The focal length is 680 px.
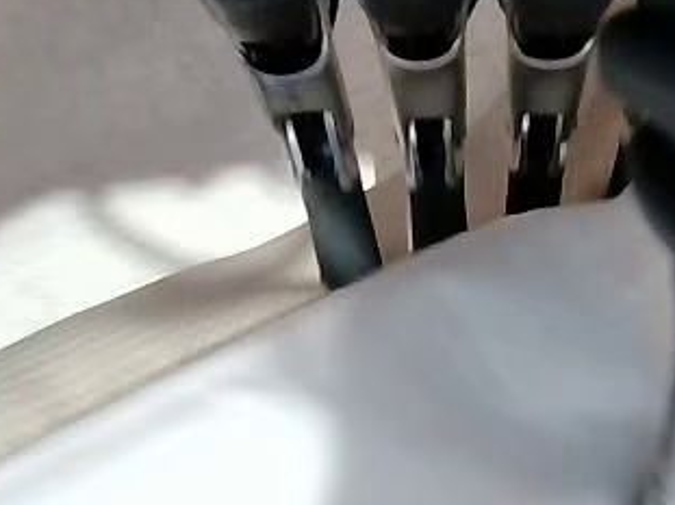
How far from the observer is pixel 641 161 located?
7.9 centimetres

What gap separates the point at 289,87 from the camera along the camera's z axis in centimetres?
11.9

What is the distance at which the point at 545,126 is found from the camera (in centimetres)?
12.5

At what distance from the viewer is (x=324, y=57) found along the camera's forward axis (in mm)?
117
